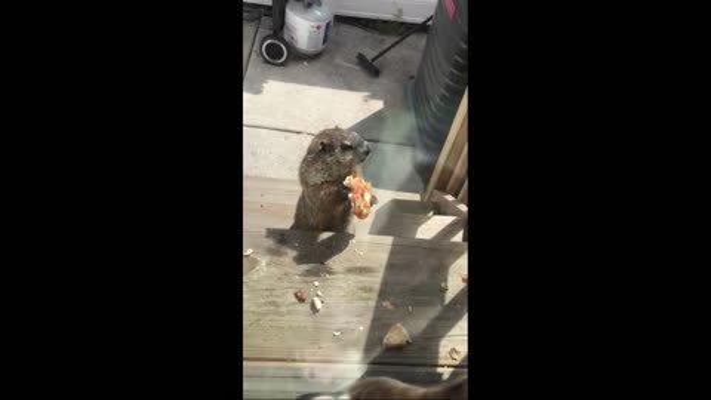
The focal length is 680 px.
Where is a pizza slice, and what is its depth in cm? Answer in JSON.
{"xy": [359, 196], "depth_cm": 189.6}
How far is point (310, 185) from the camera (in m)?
2.019
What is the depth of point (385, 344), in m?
1.319
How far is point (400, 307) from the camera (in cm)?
137.2
